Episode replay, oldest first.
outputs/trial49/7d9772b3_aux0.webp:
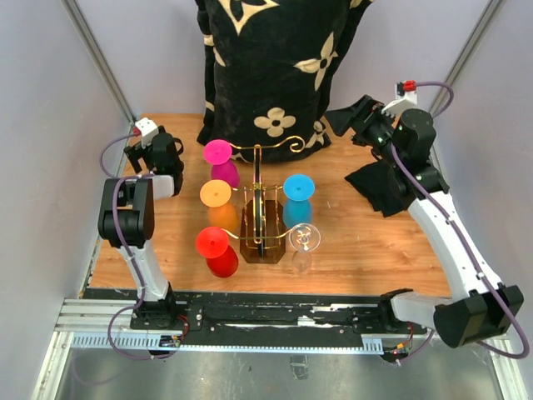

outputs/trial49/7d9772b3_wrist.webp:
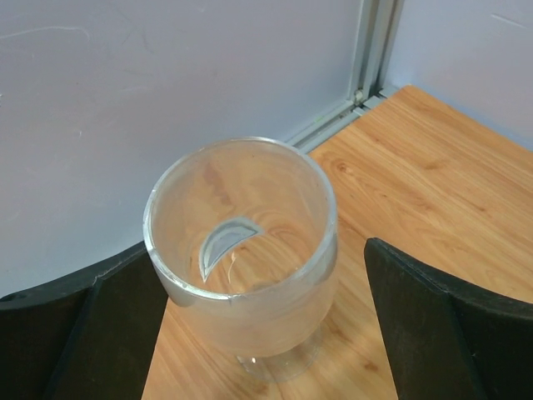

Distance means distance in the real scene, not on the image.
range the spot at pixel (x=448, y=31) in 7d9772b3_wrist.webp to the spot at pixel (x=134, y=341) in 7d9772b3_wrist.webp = 38 centimeters.
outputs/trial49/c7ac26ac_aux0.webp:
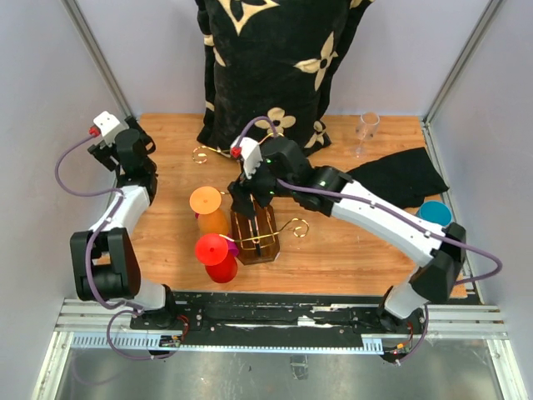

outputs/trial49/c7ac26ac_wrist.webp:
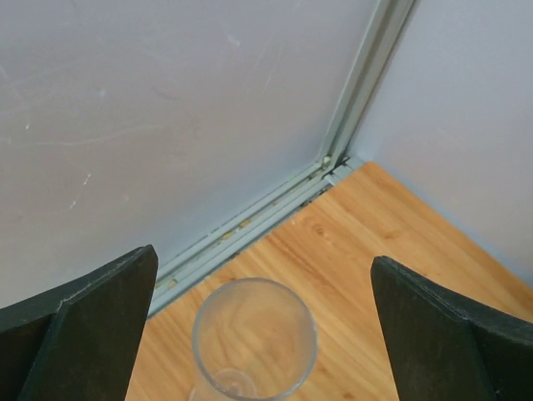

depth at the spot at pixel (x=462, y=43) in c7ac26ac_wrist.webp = 39 centimeters.
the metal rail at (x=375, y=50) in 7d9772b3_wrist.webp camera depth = 38 centimeters.
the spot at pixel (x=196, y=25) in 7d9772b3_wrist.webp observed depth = 24 centimeters.
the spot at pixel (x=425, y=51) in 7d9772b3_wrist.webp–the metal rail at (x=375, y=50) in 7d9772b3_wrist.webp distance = 6 centimeters.
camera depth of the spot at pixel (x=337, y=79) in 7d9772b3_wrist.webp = 40 centimeters.
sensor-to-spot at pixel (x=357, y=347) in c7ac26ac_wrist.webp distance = 37 centimeters.
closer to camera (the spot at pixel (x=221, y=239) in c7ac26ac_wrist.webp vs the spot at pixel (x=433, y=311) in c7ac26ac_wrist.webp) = The spot at pixel (x=433, y=311) in c7ac26ac_wrist.webp.
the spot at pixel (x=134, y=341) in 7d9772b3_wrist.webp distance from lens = 11 centimeters.
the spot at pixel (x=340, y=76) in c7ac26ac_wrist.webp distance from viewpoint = 45 centimeters.
